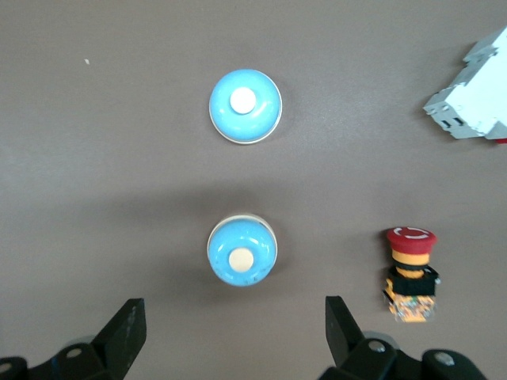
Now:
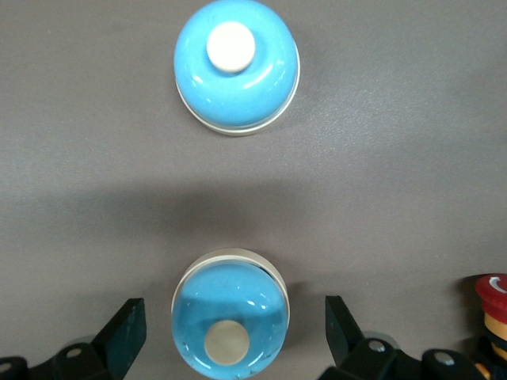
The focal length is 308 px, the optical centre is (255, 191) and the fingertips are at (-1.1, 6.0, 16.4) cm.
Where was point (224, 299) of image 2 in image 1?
[239, 238]
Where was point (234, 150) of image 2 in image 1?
[244, 153]
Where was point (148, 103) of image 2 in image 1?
[192, 125]
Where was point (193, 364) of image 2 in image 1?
[221, 275]
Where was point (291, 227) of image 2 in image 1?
[277, 199]
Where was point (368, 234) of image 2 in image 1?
[324, 204]
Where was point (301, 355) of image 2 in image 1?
[282, 278]
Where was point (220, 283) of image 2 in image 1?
[237, 229]
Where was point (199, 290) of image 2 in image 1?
[224, 234]
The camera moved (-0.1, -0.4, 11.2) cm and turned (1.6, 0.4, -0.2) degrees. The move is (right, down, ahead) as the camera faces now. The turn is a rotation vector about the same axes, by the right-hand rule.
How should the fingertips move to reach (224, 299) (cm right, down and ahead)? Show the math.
In image 1: (239, 238)
Lens distortion: small
With the camera's turn undone = (239, 238) rotated by (-1.6, -0.4, 0.2) degrees = (237, 247)
Shift in y = 247 - 299 = -52 px
Pixels from centre = 247 - 191 = 56 px
Depth = (focal length × move down - pixels from centre × move ahead) / shift = (308 × (-0.4) - 56 × 11.2) / (-52) = (-123.2 - 627.2) / (-52) = -750.4 / (-52) = 14.4 cm
Right of the camera = (x - centre x) × depth / focal length = (224 - 255) × 14.4 / 308 = -1.4 cm
Down from the camera = (y - centre y) × depth / focal length = (299 - 191) × 14.4 / 308 = 5.0 cm
Offset = (right, down, depth) - fingertips = (-1.4, 5.0, 14.4) - (-1.1, 6.0, 16.4) = (-0.3, -1.0, -2.0) cm
Between the fingers? maybe
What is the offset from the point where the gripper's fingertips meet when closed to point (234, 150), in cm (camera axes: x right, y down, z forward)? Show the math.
In image 1: (244, 153)
Lens distortion: small
With the camera's turn undone = (244, 153) rotated by (-1.6, -0.4, 0.2) degrees = (242, 162)
Shift in y = 162 - 150 = 12 px
Pixels from centre = 162 - 191 = -29 px
Depth = (focal length × move down - pixels from centre × move ahead) / shift = (308 × (-0.4) - (-29) × 11.2) / 12 = (-123.2 - (-324.8)) / 12 = 201.6 / 12 = 16.8 cm
Right of the camera = (x - centre x) × depth / focal length = (234 - 255) × 16.8 / 308 = -1.1 cm
Down from the camera = (y - centre y) × depth / focal length = (150 - 191) × 16.8 / 308 = -2.2 cm
Offset = (right, down, depth) - fingertips = (-1.1, -2.2, 16.8) - (-1.1, 6.0, 16.4) = (0.0, -8.2, 0.4) cm
Between the fingers? no
